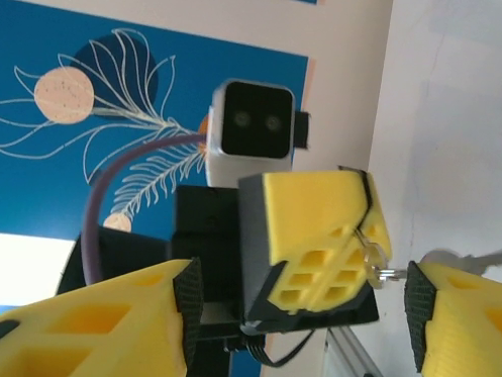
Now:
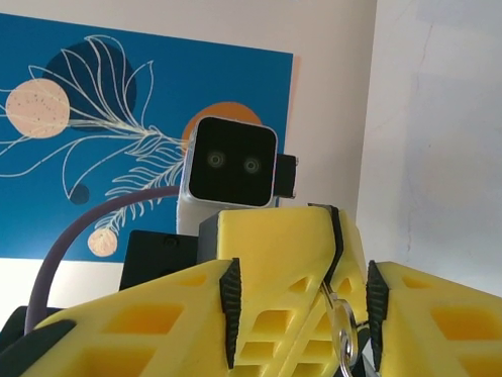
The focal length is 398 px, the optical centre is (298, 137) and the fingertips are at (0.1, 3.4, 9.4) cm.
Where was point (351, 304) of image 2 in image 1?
[381, 245]
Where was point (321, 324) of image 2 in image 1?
[351, 259]
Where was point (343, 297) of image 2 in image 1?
[374, 240]
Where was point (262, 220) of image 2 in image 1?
[303, 182]
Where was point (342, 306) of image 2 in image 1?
[374, 246]
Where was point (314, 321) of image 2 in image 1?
[346, 257]
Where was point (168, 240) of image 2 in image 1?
[208, 192]
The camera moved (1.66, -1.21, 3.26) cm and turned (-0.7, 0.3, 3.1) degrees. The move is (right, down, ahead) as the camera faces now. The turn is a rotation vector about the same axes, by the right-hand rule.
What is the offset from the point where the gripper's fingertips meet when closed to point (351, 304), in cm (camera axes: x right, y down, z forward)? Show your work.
Match in image 1: (381, 245)
Lens distortion: small
Corrected for the turn = (381, 245) rotated by (0.7, -0.3, -3.1) degrees = (384, 235)
Shift in y = 235 − 304 = -69 px
Pixels from centre = 235 − 137 = 98 px
Depth = (focal length × move down − pixels from centre × move ahead) ÷ shift = (398 × (-1.21) − 98 × 3.26) ÷ (-69) = (-481.58 − 319.48) ÷ (-69) = -801.06 ÷ (-69) = 11.6 cm
Right of the camera = (x − centre x) × depth ÷ focal length = (351 − 298) × 11.6 ÷ 398 = 1.5 cm
Down from the camera = (y − centre y) × depth ÷ focal length = (304 − 137) × 11.6 ÷ 398 = 4.9 cm
Offset = (right, down, depth) − fingertips = (1.5, 4.9, 11.6) − (0.1, 3.4, 9.4) = (1.4, 1.5, 2.2) cm
If I closed now, would that point be between the fingertips? no
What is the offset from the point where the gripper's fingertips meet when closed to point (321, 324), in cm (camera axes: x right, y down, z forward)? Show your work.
Match in image 1: (351, 259)
Lens distortion: small
Corrected for the turn = (351, 259) rotated by (0.7, -0.3, -3.1) degrees = (355, 251)
Shift in y = 251 − 324 = -73 px
Pixels from centre = 251 − 137 = 114 px
Depth = (focal length × move down − pixels from centre × move ahead) ÷ shift = (398 × (-1.21) − 114 × 3.26) ÷ (-73) = (-481.58 − 371.64) ÷ (-73) = -853.22 ÷ (-73) = 11.7 cm
Right of the camera = (x − centre x) × depth ÷ focal length = (321 − 298) × 11.7 ÷ 398 = 0.7 cm
Down from the camera = (y − centre y) × depth ÷ focal length = (324 − 137) × 11.7 ÷ 398 = 5.5 cm
Offset = (right, down, depth) − fingertips = (0.7, 5.5, 11.7) − (0.1, 3.4, 9.4) = (0.6, 2.1, 2.3) cm
If I closed now, would that point be between the fingertips? no
